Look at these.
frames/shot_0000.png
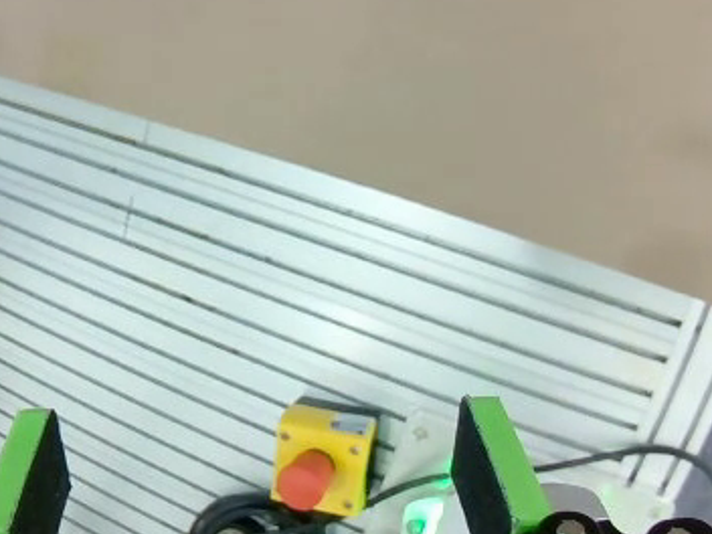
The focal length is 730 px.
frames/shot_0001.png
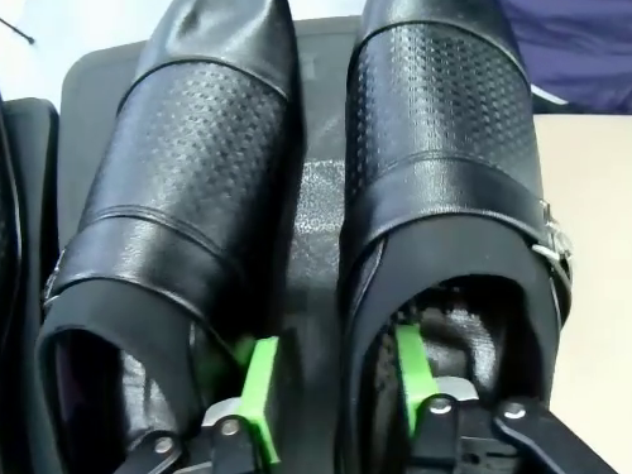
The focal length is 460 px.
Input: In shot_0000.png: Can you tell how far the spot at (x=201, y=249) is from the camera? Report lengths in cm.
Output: Approximately 62.7 centimetres.
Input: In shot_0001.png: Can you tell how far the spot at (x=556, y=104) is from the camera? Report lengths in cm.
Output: I'd estimate 37.5 centimetres.
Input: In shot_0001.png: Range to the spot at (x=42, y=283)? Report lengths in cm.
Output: I'd estimate 19.8 centimetres.
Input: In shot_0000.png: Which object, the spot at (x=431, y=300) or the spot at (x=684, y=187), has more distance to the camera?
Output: The spot at (x=431, y=300) lies farther out.
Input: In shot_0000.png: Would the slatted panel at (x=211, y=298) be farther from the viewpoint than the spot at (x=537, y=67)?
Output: yes
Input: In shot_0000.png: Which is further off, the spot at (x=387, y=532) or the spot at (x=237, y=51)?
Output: Farther: the spot at (x=387, y=532)
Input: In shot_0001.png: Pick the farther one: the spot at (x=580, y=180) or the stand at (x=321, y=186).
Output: The spot at (x=580, y=180), I'd say.
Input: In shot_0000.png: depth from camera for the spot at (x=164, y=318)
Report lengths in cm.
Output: Roughly 65.2 centimetres from the viewpoint.
